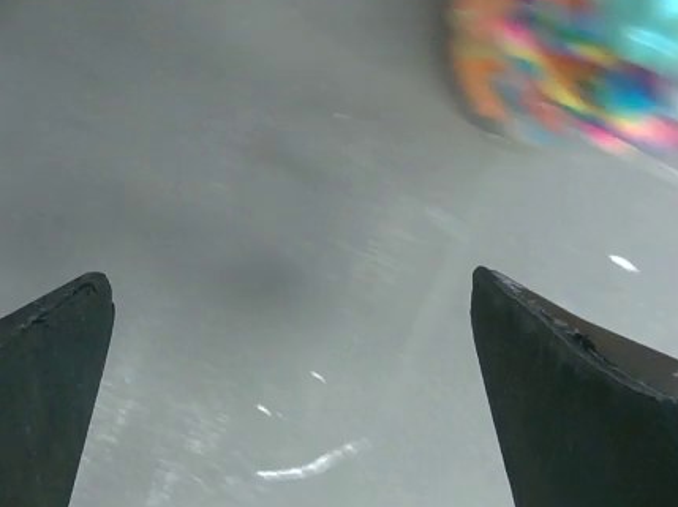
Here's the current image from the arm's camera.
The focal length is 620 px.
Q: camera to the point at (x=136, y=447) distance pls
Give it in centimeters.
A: approximately 20.0 centimeters
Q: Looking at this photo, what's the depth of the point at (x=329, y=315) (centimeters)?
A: approximately 21.0 centimeters
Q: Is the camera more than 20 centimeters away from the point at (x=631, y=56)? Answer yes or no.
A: no
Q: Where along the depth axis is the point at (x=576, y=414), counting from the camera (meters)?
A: approximately 0.099 meters
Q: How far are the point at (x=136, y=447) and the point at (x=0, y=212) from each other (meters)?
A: approximately 0.087 meters
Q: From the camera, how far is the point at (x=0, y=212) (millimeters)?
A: approximately 172 millimeters
